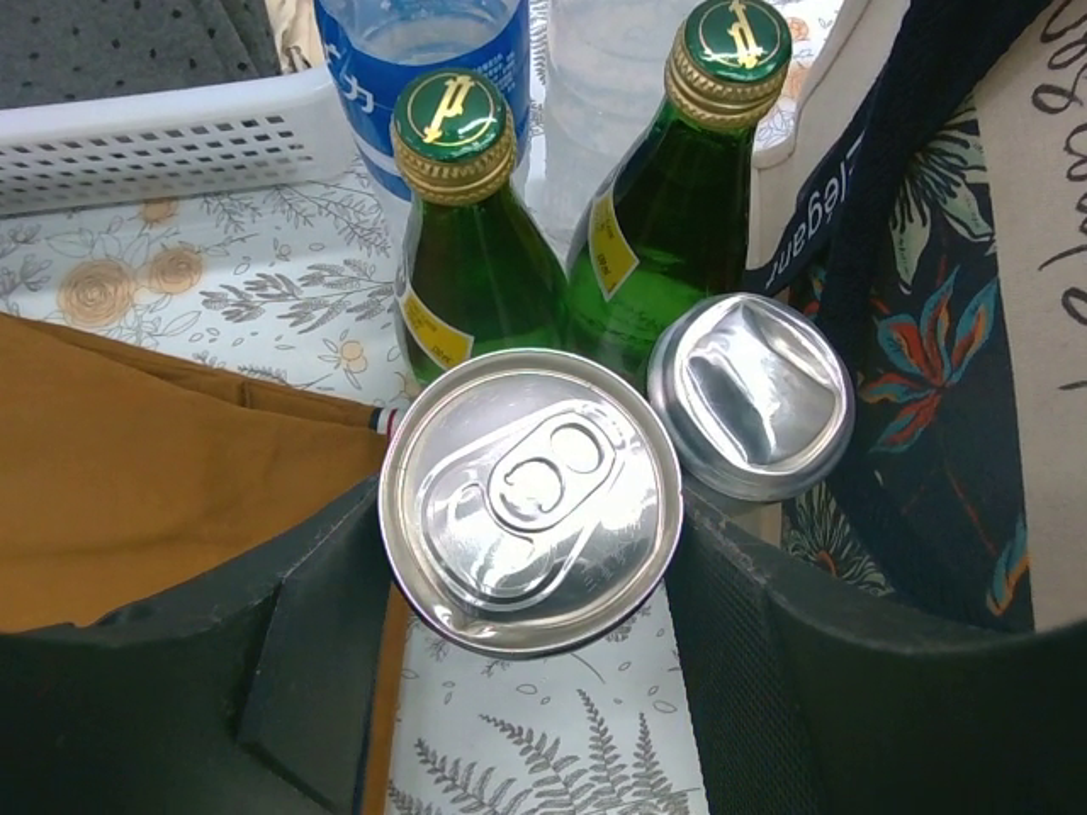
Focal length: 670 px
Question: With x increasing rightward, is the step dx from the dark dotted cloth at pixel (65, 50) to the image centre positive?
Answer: yes

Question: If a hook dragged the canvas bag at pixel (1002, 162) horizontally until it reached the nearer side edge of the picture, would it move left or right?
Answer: right

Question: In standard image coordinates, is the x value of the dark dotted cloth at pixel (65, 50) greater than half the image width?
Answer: no

